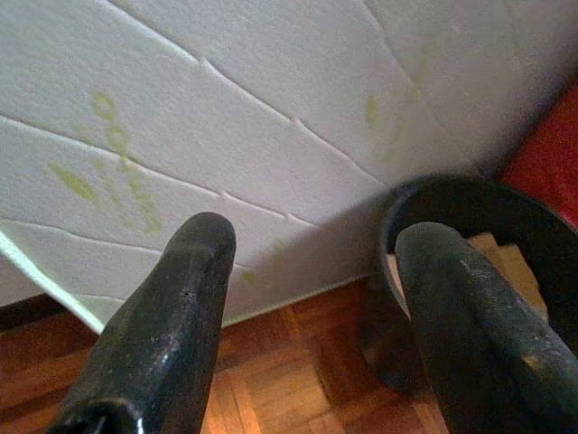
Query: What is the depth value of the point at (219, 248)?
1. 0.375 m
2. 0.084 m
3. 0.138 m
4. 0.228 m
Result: 2.
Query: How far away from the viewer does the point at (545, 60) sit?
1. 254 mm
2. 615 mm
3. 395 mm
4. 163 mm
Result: 3.
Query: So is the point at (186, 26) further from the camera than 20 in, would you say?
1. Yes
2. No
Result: 2.
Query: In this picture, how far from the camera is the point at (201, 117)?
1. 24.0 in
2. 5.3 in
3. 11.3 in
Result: 3.
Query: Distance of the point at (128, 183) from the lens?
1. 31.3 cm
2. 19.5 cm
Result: 1.
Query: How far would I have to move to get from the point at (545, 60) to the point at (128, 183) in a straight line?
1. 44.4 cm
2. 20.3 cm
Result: 1.
